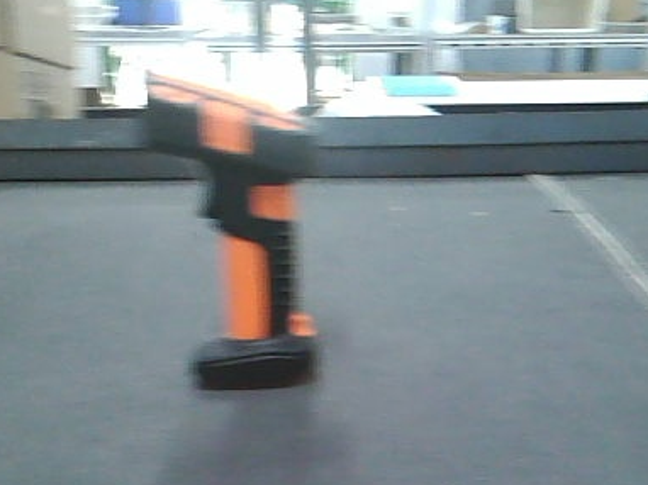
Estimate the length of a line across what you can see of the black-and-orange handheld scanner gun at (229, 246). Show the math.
Physical span ~ 17.3 cm
Endpoints: (228, 91), (231, 386)
Span in the image = sqrt((231 - 228)**2 + (386 - 91)**2) = 295 px
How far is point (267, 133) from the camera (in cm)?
42.5
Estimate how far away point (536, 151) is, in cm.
108.0
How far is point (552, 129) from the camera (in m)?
1.069
